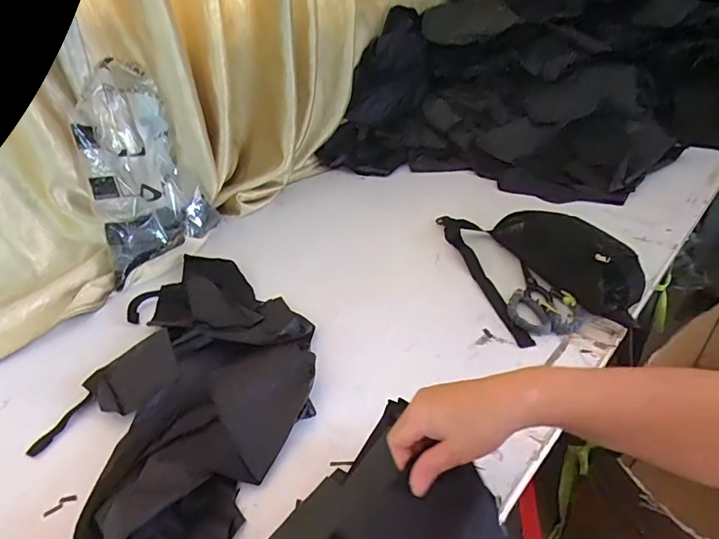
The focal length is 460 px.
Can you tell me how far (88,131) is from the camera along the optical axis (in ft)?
2.52

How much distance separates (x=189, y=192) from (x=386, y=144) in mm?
592

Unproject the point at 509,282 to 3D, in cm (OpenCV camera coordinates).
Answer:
(25.0, 2.2, 76.5)

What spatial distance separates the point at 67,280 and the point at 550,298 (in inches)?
32.85

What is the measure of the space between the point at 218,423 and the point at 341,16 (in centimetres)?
90.2

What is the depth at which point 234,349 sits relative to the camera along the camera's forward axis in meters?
0.65

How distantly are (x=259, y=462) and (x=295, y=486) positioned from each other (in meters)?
0.05

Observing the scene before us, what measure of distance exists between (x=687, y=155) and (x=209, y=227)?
1.13m

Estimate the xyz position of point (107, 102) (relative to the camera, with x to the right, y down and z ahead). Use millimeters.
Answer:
(-455, -302, 830)

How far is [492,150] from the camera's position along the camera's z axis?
3.894ft

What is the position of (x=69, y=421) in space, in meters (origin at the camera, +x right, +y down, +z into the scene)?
(-0.379, 0.198, 0.601)

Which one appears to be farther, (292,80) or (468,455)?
(292,80)

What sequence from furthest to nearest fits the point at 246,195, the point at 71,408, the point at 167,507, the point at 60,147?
the point at 246,195 → the point at 60,147 → the point at 71,408 → the point at 167,507

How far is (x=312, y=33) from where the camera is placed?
101.6 centimetres

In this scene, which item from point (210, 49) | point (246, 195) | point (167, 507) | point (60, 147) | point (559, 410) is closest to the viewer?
point (559, 410)

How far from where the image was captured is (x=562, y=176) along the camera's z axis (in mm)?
1041

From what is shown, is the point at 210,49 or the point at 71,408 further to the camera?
the point at 210,49

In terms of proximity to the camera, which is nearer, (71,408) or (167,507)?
(167,507)

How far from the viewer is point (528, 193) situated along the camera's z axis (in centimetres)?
102.6

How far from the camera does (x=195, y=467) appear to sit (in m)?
0.50

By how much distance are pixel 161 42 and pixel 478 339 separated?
71.6cm

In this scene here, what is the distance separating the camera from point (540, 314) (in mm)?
685

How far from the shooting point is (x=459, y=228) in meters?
0.89
